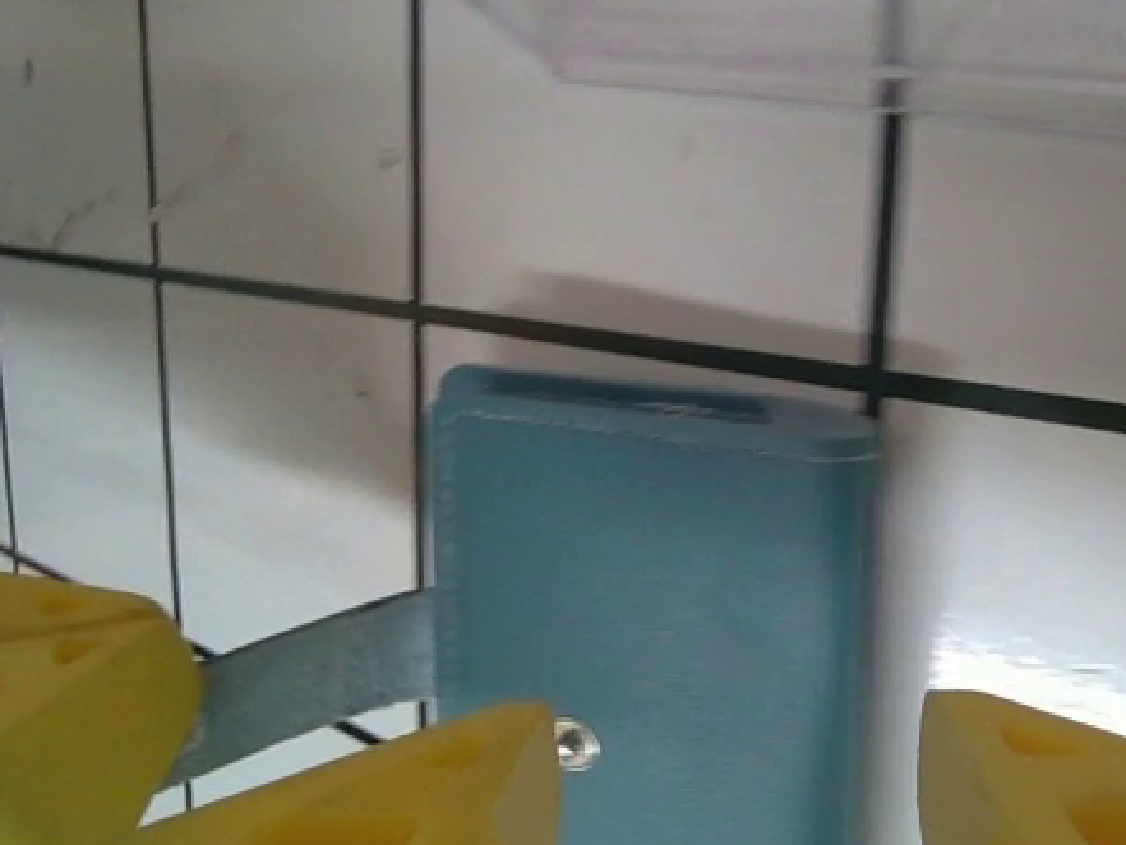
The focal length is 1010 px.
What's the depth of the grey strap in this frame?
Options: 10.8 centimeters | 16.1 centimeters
16.1 centimeters
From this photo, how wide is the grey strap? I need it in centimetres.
1.6 centimeters
